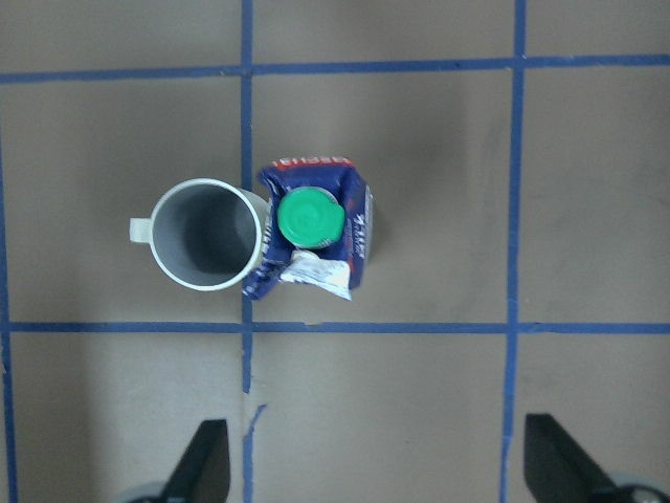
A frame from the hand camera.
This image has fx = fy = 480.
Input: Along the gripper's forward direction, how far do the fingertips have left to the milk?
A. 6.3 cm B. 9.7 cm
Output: B. 9.7 cm
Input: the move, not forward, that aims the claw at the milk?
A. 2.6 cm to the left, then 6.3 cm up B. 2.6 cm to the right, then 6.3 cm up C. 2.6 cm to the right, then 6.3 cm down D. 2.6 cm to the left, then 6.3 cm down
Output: A. 2.6 cm to the left, then 6.3 cm up
